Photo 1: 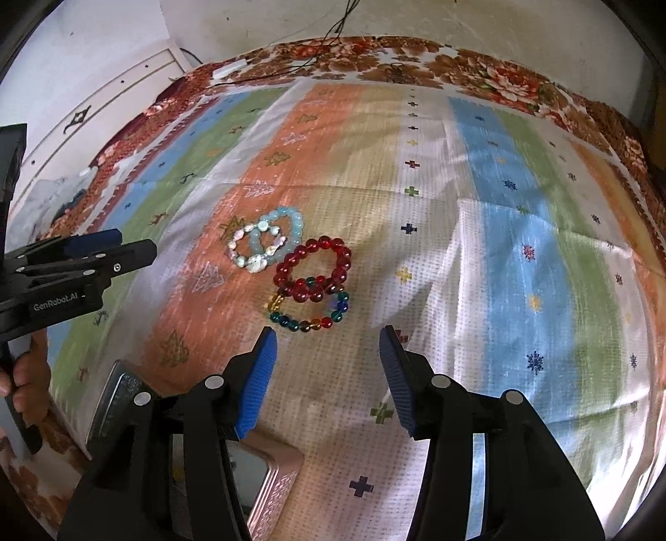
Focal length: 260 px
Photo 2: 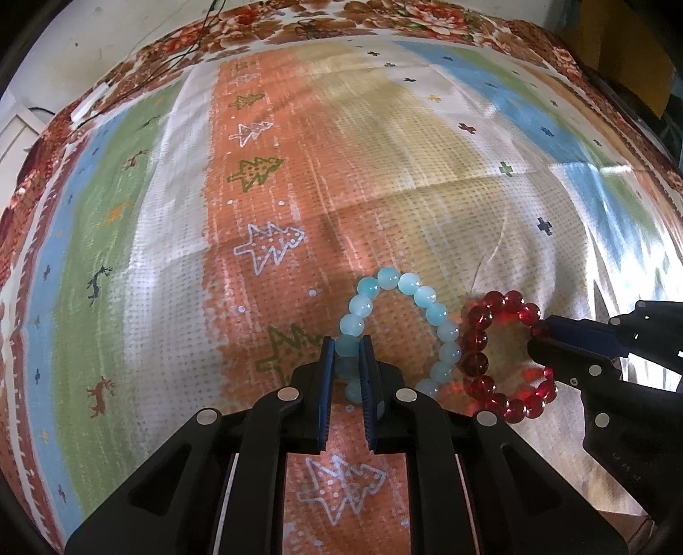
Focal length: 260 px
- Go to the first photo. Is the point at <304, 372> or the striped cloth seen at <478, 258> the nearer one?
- the point at <304, 372>
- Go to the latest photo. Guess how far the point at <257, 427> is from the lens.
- 0.062 m
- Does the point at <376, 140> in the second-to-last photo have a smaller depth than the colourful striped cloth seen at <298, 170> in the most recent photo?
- nope
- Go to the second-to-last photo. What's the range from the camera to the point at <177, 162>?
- 0.385 m
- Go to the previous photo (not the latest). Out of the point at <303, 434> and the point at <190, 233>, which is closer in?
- the point at <303, 434>
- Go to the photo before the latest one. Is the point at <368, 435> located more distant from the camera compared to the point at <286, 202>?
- nope
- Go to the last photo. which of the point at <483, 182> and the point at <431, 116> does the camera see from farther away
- the point at <431, 116>
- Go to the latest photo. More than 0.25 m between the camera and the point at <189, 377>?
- nope
